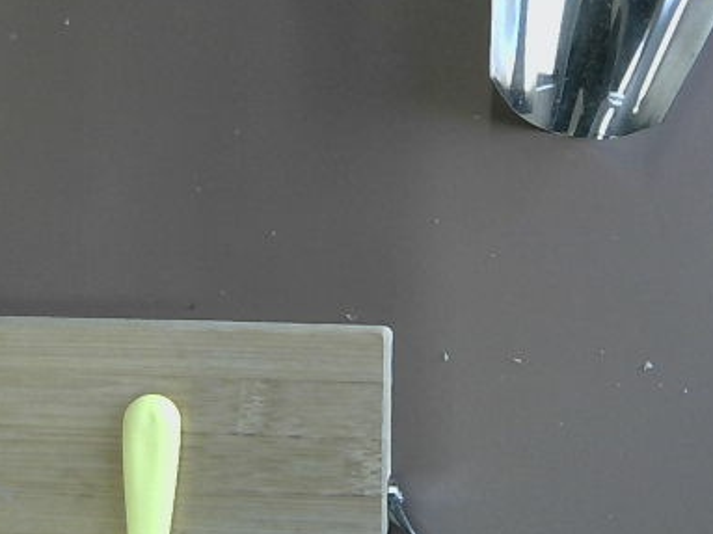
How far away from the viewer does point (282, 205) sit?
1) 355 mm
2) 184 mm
1) 355 mm

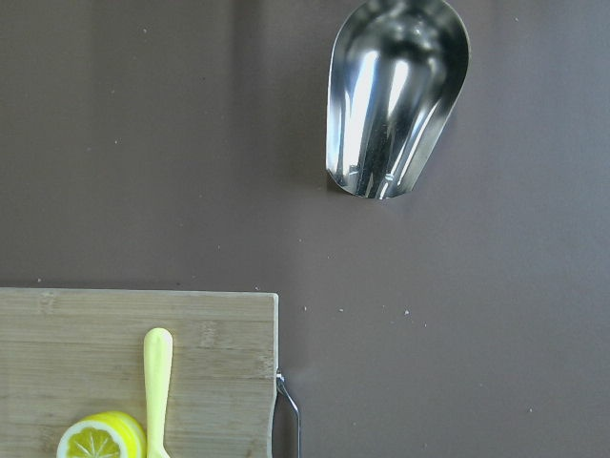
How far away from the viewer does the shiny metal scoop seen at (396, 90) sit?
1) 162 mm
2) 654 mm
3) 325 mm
3) 325 mm

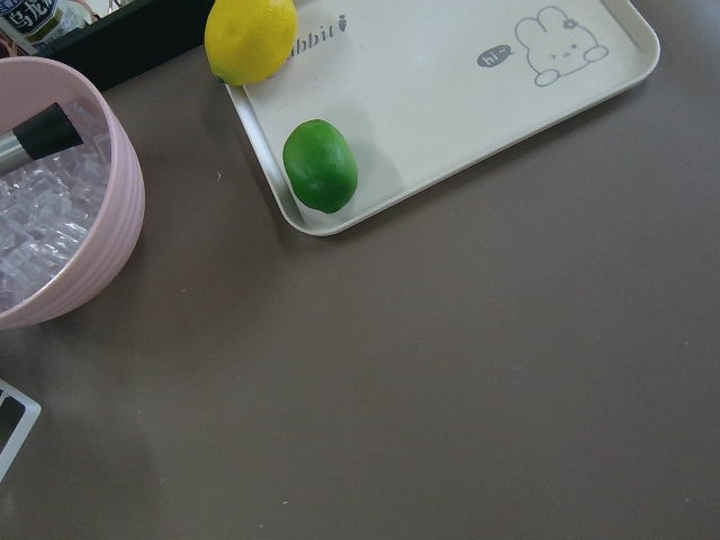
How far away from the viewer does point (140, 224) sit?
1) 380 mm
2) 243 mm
1) 380 mm

